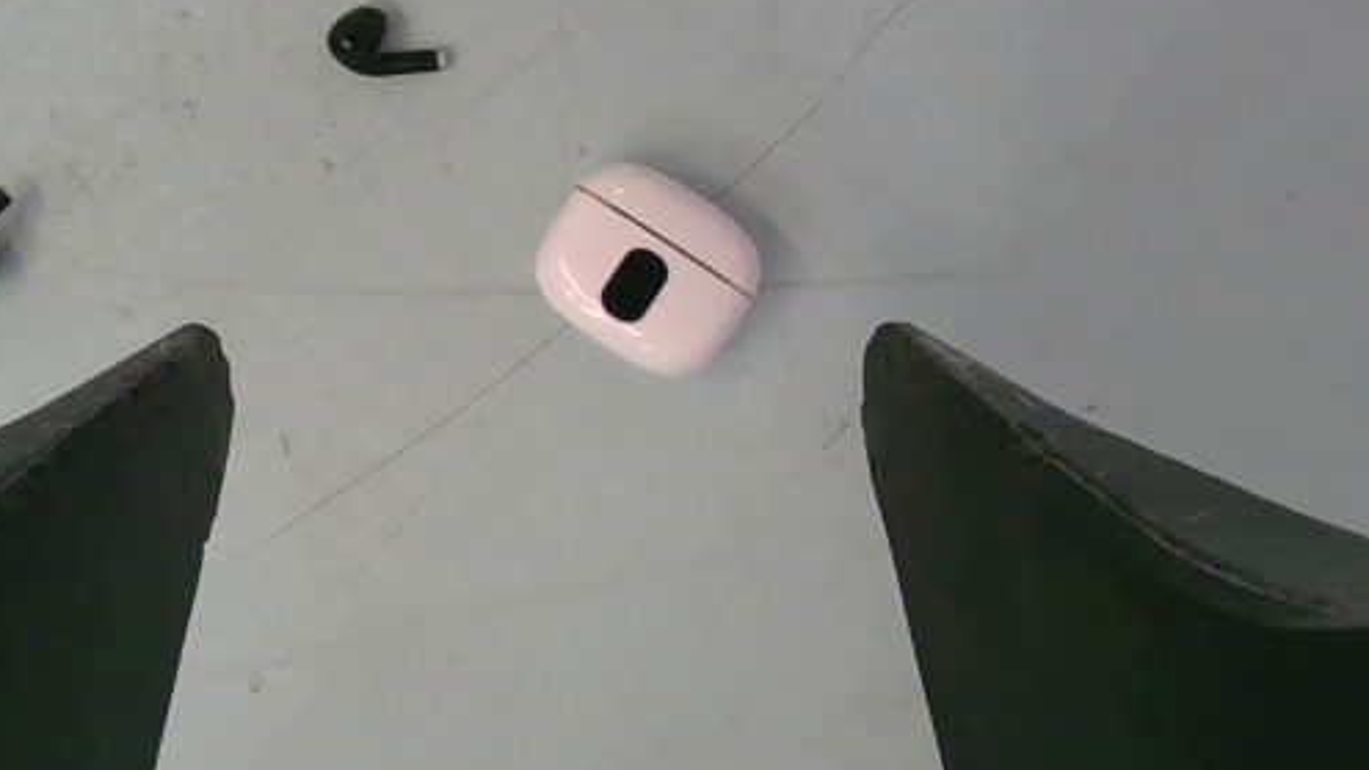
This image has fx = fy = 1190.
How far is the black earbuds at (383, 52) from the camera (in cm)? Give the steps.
Physical size: about 2.6 cm
Opposite edges: (336, 22), (418, 74)
Size in pixels = sqrt((418 - 336)^2 + (74 - 22)^2) = 97 px
Depth = focal length * physical size / size in pixels = 1190 * 2.6 / 97 = 31.9 cm
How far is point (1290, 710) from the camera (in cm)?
6.3
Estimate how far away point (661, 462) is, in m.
0.311
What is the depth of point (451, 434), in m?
0.315
